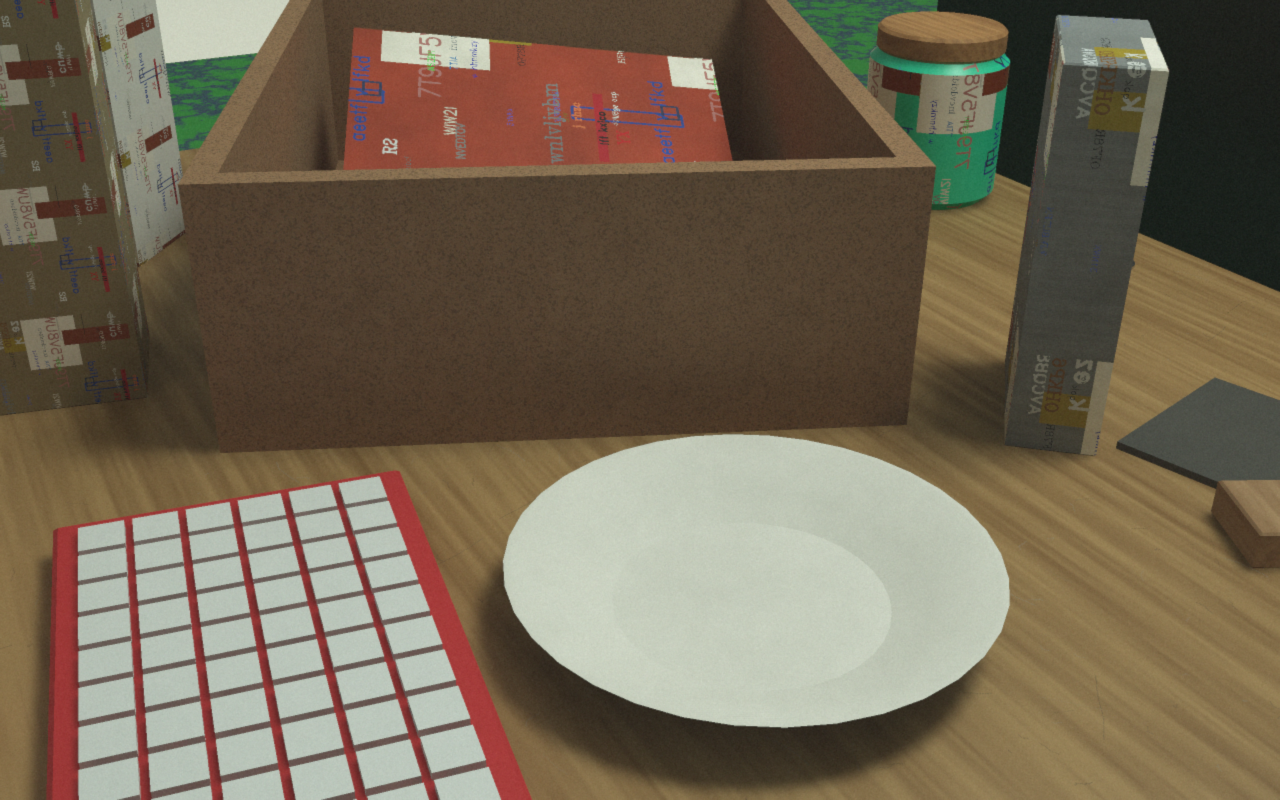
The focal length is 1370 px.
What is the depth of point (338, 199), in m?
0.537
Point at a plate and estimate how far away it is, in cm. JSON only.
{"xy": [756, 580], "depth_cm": 49.9}
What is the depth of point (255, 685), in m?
0.427
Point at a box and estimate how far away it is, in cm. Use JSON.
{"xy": [1081, 229], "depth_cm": 54.4}
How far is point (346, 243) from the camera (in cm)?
54.6
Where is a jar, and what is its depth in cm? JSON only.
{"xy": [945, 95], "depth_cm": 81.7}
